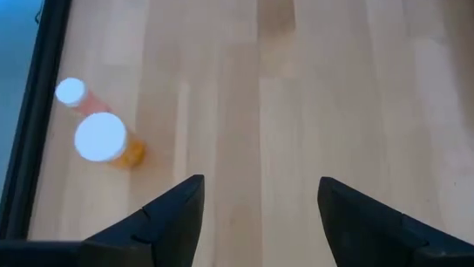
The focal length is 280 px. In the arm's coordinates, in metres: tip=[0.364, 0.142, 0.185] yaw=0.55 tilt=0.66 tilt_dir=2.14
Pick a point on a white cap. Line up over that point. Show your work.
White cap: pixel (101, 133)
Spot straight below the gripper: (250, 216)
Offset right in the picture ≈ -0.131 m
Offset up in the picture ≈ 0.065 m
Picture right, in the arm's axes = (cos(yaw), sin(yaw)) = (cos(0.55), sin(0.55)) = (0.853, 0.523)
Picture up, in the arm's axes = (-sin(yaw), cos(yaw)) = (-0.523, 0.853)
Move = offset right × picture right + offset up × picture up = -0.131 × (0.853, 0.523) + 0.065 × (-0.523, 0.853) = (-0.146, -0.013) m
Target = tip + move = (0.364, 0.142) + (-0.146, -0.013) = (0.218, 0.129) m
Distance to move = √((-0.146)² + (-0.013)²) = 0.147 m
Lined up before the move (within 0.02 m)? 0.147 ≥ 0.02, so no
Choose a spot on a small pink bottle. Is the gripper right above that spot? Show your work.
Small pink bottle: pixel (74, 94)
Spot straight below the gripper: (250, 216)
Offset right in the picture ≈ -0.164 m
Offset up in the picture ≈ 0.105 m
Picture right, in the arm's axes = (cos(yaw), sin(yaw)) = (cos(0.55), sin(0.55)) = (0.853, 0.523)
Picture up, in the arm's axes = (-sin(yaw), cos(yaw)) = (-0.523, 0.853)
Move = offset right × picture right + offset up × picture up = -0.164 × (0.853, 0.523) + 0.105 × (-0.523, 0.853) = (-0.195, 0.004) m
Target = tip + move = (0.364, 0.142) + (-0.195, 0.004) = (0.169, 0.146) m
Distance to move = √((-0.195)² + 0.004²) = 0.195 m
Lined up (within 0.02 m)? 0.195 ≥ 0.02, so no
